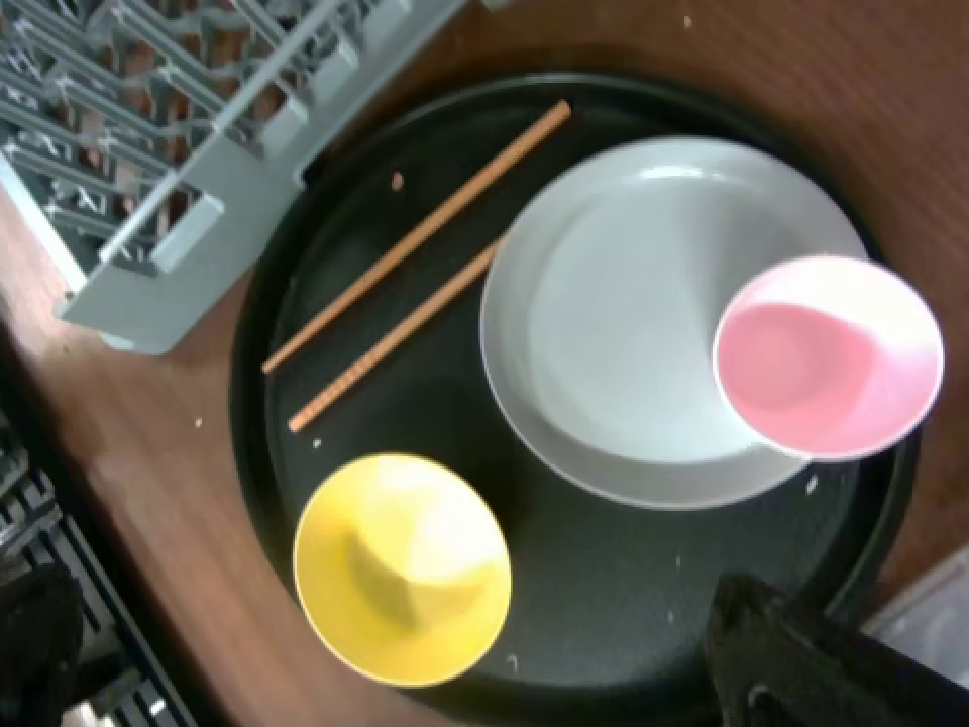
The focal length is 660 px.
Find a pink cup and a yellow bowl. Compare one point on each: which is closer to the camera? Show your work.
Pink cup: at (828, 342), depth ≈ 27.4 cm
Yellow bowl: at (402, 574), depth ≈ 38.9 cm
Comparison: 27.4 < 38.9
Answer: pink cup
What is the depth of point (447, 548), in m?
0.379
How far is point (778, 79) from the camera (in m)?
0.340
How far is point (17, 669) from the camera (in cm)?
8.0
